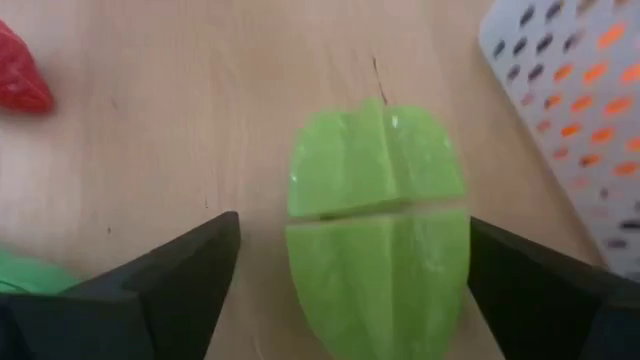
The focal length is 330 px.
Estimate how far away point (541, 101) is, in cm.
11.4
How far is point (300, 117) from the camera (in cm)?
12.6
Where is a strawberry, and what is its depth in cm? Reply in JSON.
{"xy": [25, 94], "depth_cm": 11.0}
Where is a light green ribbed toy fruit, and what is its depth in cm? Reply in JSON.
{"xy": [381, 264], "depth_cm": 7.7}
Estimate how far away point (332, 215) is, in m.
0.082
